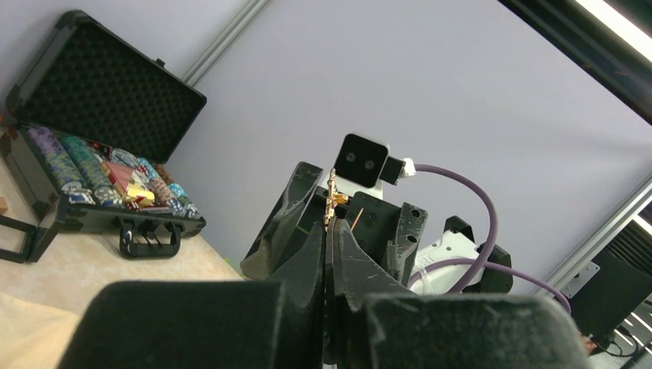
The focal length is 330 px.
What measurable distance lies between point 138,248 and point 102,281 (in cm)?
9.3

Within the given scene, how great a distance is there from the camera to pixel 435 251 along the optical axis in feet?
1.417

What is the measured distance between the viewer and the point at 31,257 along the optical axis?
1.358 ft

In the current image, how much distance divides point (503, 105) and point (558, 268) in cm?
40.0

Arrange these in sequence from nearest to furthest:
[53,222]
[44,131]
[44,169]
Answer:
[53,222] → [44,169] → [44,131]

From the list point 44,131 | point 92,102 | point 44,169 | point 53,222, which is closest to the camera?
point 53,222

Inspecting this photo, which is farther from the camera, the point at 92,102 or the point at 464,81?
the point at 464,81

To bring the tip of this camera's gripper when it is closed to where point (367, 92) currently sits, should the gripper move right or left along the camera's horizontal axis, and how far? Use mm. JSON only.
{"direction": "right", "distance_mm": 91}

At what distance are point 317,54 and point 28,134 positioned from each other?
1.995 feet

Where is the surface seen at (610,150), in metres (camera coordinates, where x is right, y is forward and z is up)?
(0.642, 0.756, 0.079)

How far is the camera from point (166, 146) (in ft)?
2.680

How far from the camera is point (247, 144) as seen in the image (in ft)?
2.823

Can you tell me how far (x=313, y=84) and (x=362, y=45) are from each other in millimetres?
156

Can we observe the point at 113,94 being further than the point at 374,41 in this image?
No

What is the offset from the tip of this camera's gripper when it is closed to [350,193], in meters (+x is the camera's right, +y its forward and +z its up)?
(0.017, 0.145, 0.012)

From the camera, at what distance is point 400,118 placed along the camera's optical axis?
0.817m

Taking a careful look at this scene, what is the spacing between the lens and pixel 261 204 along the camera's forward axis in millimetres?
852

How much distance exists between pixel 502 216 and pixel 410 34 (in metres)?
0.496

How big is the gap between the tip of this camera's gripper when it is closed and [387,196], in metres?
0.685

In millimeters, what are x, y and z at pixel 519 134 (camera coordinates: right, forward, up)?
(445, 782, 119)

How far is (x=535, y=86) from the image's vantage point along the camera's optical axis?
2.555 ft

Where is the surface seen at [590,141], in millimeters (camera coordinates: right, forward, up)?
(602, 762, 101)

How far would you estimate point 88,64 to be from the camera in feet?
1.906

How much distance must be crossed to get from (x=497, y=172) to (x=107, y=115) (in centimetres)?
86.0

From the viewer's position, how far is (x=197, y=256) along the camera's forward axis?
732 mm

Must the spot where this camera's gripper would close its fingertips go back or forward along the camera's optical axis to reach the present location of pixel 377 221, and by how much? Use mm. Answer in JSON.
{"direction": "forward", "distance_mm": 115}

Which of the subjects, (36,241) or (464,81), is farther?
(464,81)
